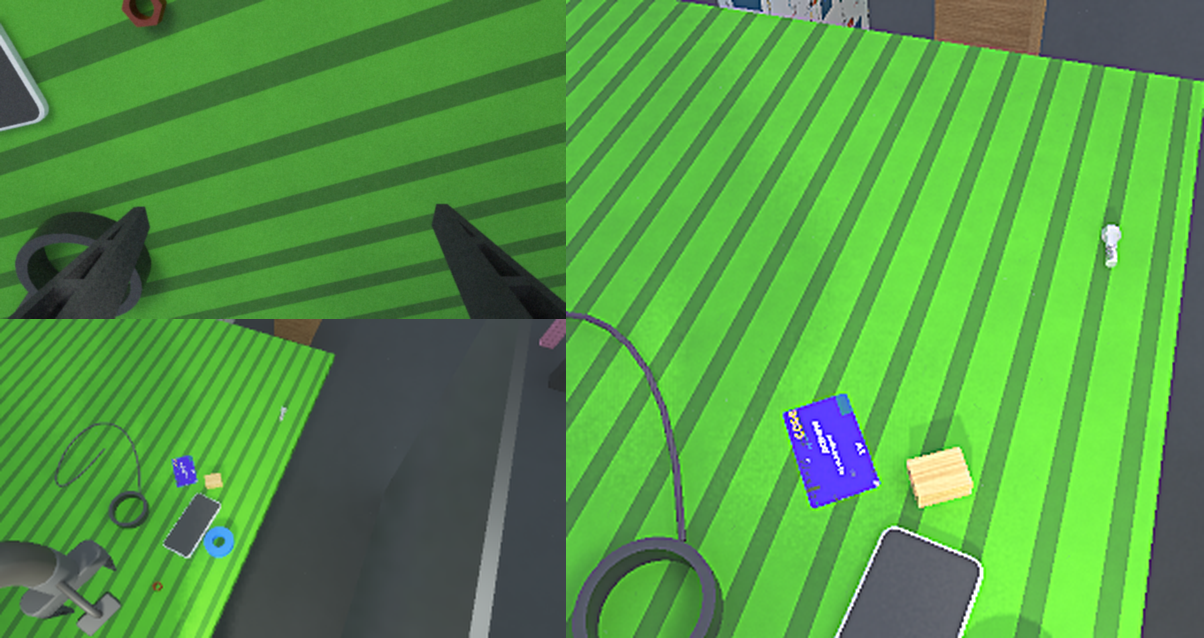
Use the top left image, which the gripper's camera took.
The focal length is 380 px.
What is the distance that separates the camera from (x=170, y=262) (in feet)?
1.028

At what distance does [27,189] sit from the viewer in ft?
0.910

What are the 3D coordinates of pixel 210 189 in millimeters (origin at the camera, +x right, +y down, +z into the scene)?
(-52, 21, 275)

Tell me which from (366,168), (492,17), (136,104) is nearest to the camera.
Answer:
(492,17)

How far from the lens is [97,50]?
0.225 m

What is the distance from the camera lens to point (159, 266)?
0.317 m

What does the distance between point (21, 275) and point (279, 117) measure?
0.230m

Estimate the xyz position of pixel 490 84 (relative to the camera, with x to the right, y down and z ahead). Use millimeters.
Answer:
(126, -46, 232)

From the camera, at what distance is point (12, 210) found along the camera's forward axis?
0.943 feet

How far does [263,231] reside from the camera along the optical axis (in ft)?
0.969

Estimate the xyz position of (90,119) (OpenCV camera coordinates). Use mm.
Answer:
(-124, -26, 248)

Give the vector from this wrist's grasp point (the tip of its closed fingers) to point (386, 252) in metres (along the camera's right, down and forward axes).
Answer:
(0.080, 0.054, 0.173)

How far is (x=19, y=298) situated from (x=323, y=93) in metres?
0.321

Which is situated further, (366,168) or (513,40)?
(366,168)

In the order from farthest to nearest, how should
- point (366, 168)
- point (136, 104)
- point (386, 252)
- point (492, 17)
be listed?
point (386, 252), point (366, 168), point (136, 104), point (492, 17)

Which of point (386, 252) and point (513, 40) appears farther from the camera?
point (386, 252)

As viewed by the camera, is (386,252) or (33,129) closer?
(33,129)

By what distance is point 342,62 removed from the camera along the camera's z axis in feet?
0.744

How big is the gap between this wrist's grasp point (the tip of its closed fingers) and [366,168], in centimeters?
14.4

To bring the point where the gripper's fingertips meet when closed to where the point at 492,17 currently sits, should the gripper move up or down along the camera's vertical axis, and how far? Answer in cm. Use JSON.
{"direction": "up", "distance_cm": 9.8}

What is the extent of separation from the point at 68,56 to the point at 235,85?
0.326ft

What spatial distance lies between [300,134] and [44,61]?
16.1 centimetres

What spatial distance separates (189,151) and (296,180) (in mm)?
76

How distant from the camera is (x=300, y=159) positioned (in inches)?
10.29

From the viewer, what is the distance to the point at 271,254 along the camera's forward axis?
30.7 centimetres

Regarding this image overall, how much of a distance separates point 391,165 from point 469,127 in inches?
2.14

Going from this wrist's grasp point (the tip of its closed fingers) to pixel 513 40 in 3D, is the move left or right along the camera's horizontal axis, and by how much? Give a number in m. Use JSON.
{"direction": "right", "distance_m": 0.130}
